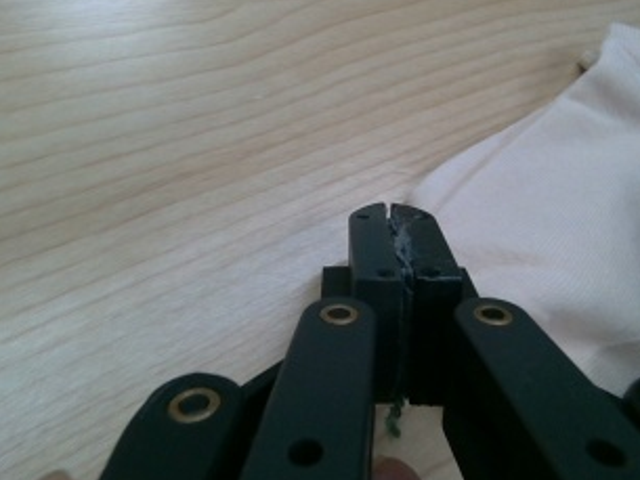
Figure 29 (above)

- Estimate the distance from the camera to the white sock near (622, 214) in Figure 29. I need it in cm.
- About 12.4 cm
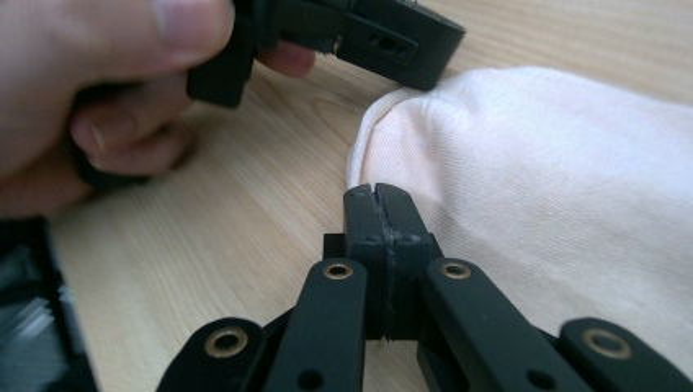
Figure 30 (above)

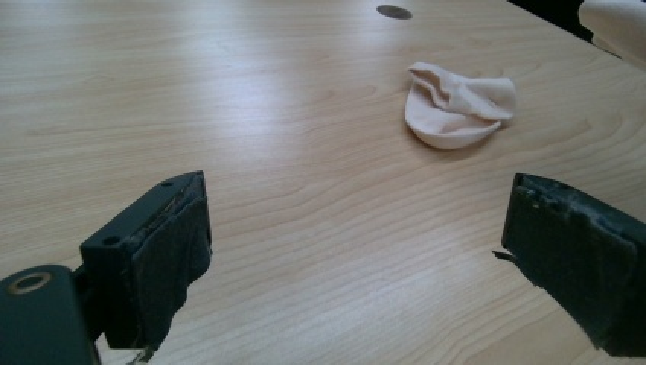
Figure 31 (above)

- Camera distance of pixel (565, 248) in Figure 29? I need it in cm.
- About 10.9 cm
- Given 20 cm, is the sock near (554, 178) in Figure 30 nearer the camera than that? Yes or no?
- Yes
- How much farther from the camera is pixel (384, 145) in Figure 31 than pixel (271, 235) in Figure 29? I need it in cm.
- 13.6 cm
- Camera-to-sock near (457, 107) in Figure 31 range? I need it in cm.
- About 26.4 cm
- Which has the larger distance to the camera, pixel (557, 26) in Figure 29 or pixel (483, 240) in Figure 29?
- Pixel (557, 26) in Figure 29
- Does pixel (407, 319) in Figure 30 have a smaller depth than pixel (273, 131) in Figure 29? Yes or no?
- Yes
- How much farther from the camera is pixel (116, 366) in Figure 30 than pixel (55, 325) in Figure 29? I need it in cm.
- 2.9 cm
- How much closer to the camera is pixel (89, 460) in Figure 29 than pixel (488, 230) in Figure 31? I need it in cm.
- 12.2 cm
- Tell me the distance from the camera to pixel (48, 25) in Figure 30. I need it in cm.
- About 7.7 cm
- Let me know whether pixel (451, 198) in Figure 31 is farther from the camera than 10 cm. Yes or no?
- Yes
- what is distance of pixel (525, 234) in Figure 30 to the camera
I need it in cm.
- About 9.6 cm
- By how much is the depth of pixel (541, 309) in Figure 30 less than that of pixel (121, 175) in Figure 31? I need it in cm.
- 10.4 cm
